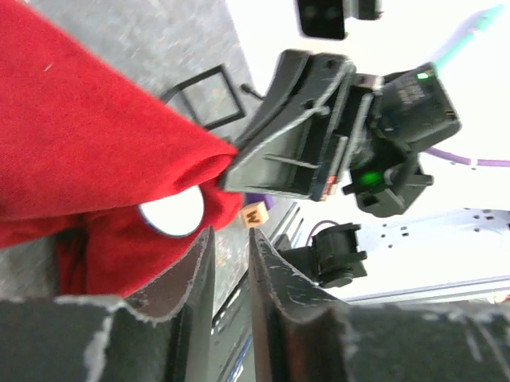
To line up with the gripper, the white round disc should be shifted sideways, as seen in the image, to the right.
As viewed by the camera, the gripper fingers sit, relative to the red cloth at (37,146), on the right.
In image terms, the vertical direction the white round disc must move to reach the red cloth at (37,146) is up.
